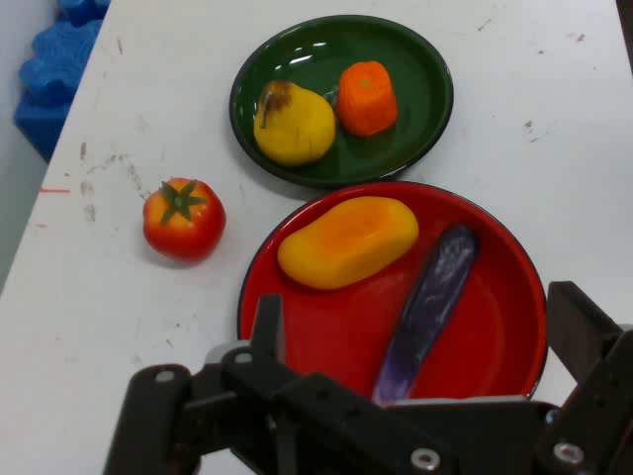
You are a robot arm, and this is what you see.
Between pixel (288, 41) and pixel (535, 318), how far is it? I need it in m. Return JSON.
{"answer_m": 0.393}

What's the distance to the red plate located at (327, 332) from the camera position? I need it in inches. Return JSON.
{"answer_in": 19.9}

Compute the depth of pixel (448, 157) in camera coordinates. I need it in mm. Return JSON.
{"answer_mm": 585}

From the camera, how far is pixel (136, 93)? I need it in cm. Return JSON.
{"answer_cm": 67.1}

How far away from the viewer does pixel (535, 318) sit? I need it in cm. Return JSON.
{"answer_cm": 46.2}

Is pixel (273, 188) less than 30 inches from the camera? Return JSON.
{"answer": true}

